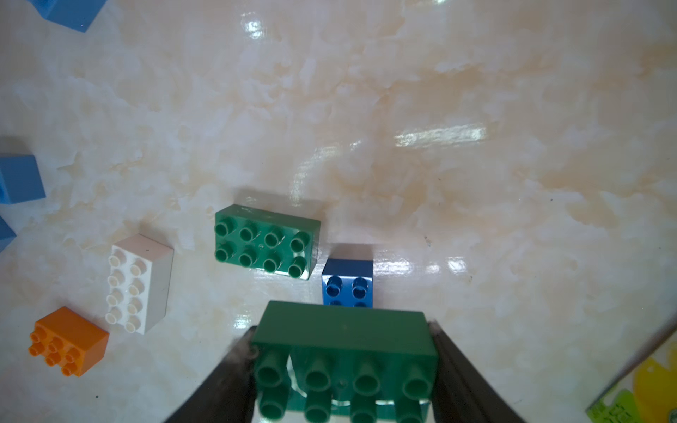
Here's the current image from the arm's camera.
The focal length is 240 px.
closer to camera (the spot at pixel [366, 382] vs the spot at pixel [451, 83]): spot at pixel [366, 382]
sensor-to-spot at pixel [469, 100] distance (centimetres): 13
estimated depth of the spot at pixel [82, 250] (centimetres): 20
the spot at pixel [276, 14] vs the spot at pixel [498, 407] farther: spot at pixel [276, 14]
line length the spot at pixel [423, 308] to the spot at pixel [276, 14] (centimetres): 19
